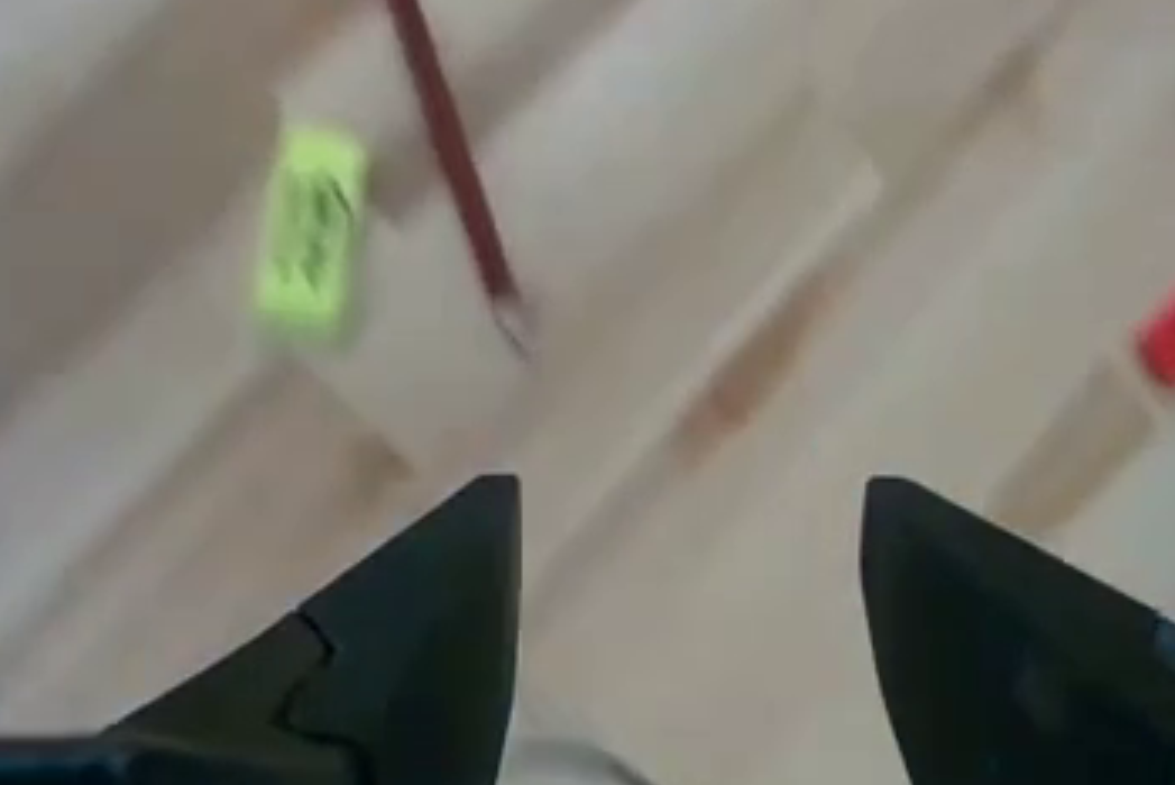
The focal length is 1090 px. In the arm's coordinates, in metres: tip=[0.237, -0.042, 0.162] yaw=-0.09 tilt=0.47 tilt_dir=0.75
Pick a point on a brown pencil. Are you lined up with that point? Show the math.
Brown pencil: at (409, 15)
Going straight down, the gripper lands at: (428, 417)
Error right in the image ≈ -0.005 m
Error up in the image ≈ 0.101 m
Image right, in the arm's axes = (cos(yaw), sin(yaw)) = (cos(-0.09), sin(-0.09)) = (0.996, -0.090)
Image up, in the arm's axes = (-sin(yaw), cos(yaw)) = (0.090, 0.996)
Move = error right × image right + error up × image up = -0.005 × (0.996, -0.090) + 0.101 × (0.090, 0.996) = (0.004, 0.101) m
Target = tip + move = (0.237, -0.042) + (0.004, 0.101) = (0.241, 0.059) m
Length of the move = √(0.004² + 0.101²) = 0.101 m
Lined up (within 0.02 m)? 0.101 ≥ 0.02, so no
